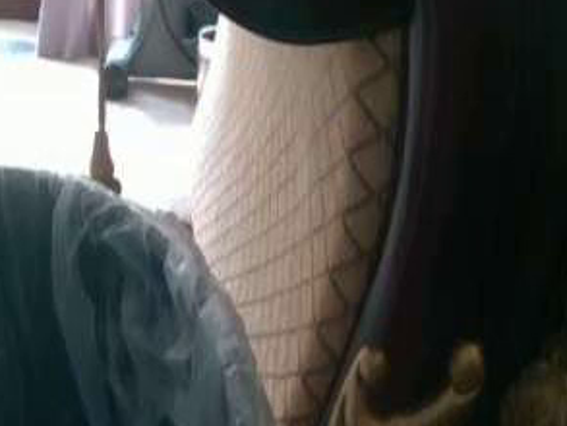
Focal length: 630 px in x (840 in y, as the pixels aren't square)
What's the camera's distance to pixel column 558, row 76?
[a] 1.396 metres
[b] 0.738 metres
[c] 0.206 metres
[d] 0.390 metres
d
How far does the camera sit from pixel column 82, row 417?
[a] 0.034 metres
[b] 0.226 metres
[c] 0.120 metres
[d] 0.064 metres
b
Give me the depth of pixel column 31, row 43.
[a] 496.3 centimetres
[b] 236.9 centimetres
b
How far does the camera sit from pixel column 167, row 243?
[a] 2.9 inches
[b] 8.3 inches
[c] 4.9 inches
b
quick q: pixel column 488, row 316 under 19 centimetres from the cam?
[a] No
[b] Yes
a
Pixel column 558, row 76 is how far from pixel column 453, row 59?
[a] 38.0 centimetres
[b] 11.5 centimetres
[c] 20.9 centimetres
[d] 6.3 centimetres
d
